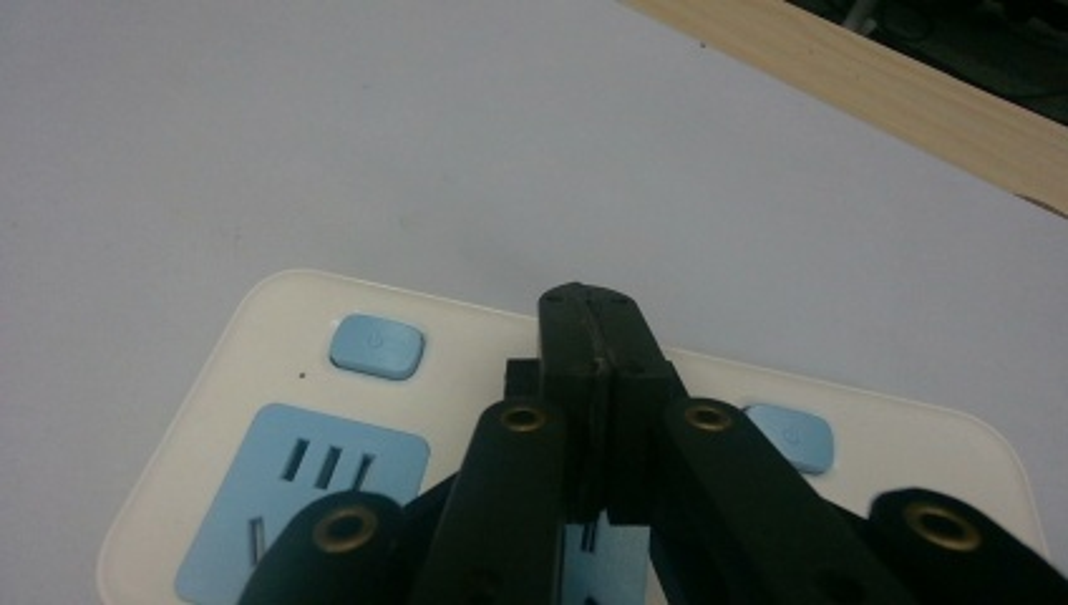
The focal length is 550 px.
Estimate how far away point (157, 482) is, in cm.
9.6
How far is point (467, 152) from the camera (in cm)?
18.6
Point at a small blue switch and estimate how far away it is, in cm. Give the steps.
Position in the image: (376, 346)
Edge pixels: (332, 336), (418, 356)
Size in pixels = √((418 − 332)² + (356 − 336)²) = 88 px
Real size ≈ 1.8 cm
Distance = focal length × real size / size in pixels = 550 × 1.8 / 88 = 11.2 cm
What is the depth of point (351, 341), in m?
0.11
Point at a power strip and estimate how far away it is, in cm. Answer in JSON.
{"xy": [295, 429], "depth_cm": 10.3}
